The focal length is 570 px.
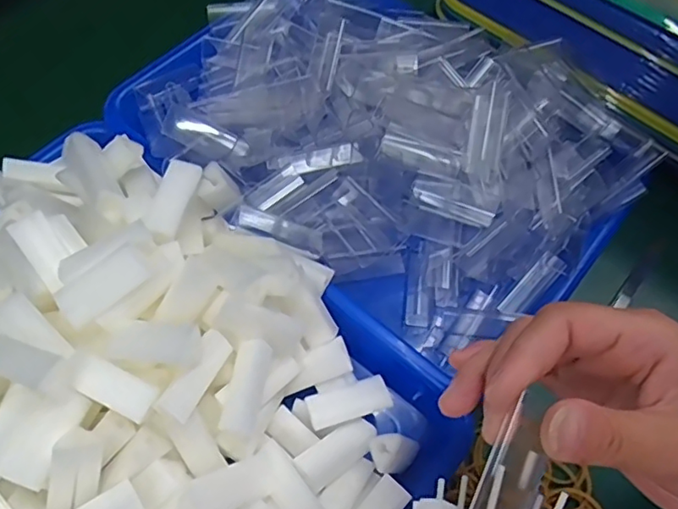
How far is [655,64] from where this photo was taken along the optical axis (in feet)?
1.258

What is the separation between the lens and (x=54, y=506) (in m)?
0.261

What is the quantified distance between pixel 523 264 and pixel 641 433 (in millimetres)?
196

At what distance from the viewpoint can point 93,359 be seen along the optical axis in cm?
26.9

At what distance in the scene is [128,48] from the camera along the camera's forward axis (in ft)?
6.928

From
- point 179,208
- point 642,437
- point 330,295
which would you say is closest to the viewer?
point 642,437

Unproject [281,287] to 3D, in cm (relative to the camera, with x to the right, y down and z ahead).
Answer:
(-2.9, 1.7, 28.9)

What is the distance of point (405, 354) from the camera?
1.098ft

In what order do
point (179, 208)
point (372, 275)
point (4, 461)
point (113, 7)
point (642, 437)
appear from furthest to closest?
1. point (113, 7)
2. point (372, 275)
3. point (179, 208)
4. point (4, 461)
5. point (642, 437)

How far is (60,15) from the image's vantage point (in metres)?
1.998

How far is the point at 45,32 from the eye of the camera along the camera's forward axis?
6.490 ft

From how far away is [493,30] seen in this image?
44.2 centimetres

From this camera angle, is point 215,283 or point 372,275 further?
point 372,275

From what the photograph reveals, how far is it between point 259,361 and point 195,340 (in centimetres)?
3.5

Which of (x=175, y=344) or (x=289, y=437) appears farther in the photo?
(x=289, y=437)

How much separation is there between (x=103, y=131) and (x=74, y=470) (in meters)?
0.228

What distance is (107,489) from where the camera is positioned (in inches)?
10.65

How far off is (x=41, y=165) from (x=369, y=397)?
24.8 cm

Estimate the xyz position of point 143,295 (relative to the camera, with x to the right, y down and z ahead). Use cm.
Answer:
(-9.7, 2.0, 28.1)

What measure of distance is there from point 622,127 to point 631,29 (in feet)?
0.235

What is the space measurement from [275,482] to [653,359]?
18.2cm

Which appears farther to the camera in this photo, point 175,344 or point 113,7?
point 113,7

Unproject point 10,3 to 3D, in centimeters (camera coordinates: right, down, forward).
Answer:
(-113.7, -86.5, 200.0)
